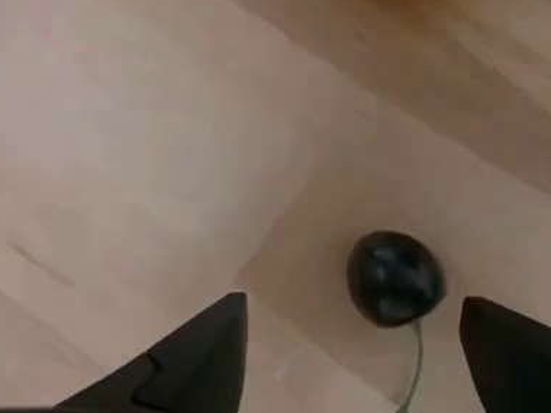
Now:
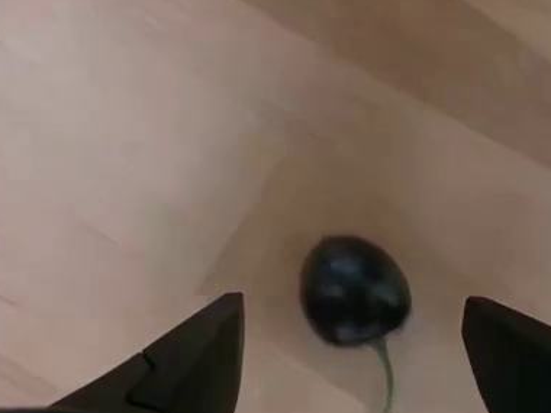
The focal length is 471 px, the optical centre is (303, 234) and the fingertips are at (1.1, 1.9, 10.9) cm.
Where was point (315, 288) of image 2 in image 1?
[362, 273]
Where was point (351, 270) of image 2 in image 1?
[391, 260]
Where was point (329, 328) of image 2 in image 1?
[374, 309]
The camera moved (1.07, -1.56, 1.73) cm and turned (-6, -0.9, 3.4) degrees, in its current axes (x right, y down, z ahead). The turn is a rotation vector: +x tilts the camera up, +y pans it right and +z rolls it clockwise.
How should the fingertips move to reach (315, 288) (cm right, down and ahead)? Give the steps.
Same point in image 1: (362, 273)
Lens distortion: small
Corrected for the turn = (362, 273) rotated by (6, 0.9, -3.4) degrees = (370, 220)
Disparity in y = 220 − 288 = -68 px
Pixels from centre = 220 − 234 = -14 px
Depth = (focal length × move down − pixels from centre × move ahead) / disparity = (471 × (-1.56) − (-14) × 1.73) / (-68) = (-734.76 − (-24.22)) / (-68) = -710.54 / (-68) = 10.4 cm
Right of the camera = (x − centre x) × depth / focal length = (315 − 303) × 10.4 / 471 = 0.3 cm
Down from the camera = (y − centre y) × depth / focal length = (288 − 234) × 10.4 / 471 = 1.2 cm
Offset = (right, down, depth) − fingertips = (0.3, 1.2, 10.4) − (1.1, 1.9, 10.9) = (-0.8, -0.7, -0.5) cm
Between the fingers? yes
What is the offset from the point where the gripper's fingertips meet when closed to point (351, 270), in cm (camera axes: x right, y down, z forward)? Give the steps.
Same point in image 1: (391, 260)
Lens distortion: small
Corrected for the turn = (391, 260) rotated by (6, 0.9, -3.4) degrees = (399, 205)
Disparity in y = 205 − 270 = -65 px
Pixels from centre = 205 − 234 = -29 px
Depth = (focal length × move down − pixels from centre × move ahead) / disparity = (471 × (-1.56) − (-29) × 1.73) / (-65) = (-734.76 − (-50.17)) / (-65) = -684.59 / (-65) = 10.5 cm
Right of the camera = (x − centre x) × depth / focal length = (351 − 303) × 10.5 / 471 = 1.1 cm
Down from the camera = (y − centre y) × depth / focal length = (270 − 234) × 10.5 / 471 = 0.8 cm
Offset = (right, down, depth) − fingertips = (1.1, 0.8, 10.5) − (1.1, 1.9, 10.9) = (0.0, -1.1, -0.4) cm
Between the fingers? maybe
